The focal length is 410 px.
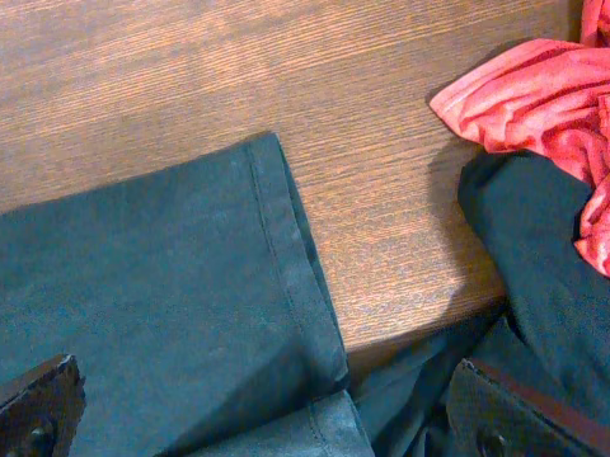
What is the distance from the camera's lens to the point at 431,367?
10.17 inches

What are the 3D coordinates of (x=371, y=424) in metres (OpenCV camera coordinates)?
(0.040, 0.121, 0.258)

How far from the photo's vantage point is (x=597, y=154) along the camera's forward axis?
27.4 cm

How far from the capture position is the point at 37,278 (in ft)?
0.924

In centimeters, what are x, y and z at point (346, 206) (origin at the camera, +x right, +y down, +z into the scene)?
(2.8, -1.6, 29.4)

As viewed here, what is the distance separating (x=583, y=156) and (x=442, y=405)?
0.180 meters

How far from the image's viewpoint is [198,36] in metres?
0.321

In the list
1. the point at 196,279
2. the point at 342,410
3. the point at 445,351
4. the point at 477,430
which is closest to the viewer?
the point at 477,430

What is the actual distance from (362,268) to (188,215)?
128 mm

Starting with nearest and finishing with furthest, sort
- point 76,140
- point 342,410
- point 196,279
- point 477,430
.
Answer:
1. point 477,430
2. point 342,410
3. point 196,279
4. point 76,140

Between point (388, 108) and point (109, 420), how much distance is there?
0.292 m

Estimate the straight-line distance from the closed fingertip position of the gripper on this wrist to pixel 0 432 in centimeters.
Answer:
5.2

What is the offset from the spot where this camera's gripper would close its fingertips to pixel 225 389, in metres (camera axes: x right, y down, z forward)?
(-0.043, 0.072, 0.174)

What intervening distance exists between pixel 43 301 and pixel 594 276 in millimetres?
358

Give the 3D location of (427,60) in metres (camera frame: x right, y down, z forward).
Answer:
(0.091, -0.126, 0.317)

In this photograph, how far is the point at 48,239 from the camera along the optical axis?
28.8cm

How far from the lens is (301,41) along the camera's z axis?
0.320 meters

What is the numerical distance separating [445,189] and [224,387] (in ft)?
0.664

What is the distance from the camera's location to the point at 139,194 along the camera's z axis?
11.60 inches

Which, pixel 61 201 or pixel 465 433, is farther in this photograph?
pixel 61 201

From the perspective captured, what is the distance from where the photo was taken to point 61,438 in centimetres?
8.2

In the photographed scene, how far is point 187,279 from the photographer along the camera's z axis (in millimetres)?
283

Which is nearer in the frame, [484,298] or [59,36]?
[484,298]

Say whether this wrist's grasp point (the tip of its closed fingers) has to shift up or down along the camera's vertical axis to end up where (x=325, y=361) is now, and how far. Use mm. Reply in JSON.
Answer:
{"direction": "down", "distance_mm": 52}

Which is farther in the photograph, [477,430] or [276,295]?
[276,295]

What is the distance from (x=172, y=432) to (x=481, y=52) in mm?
347

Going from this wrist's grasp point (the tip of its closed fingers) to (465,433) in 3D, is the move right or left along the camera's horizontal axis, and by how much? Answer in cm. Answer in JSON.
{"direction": "right", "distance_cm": 4.4}
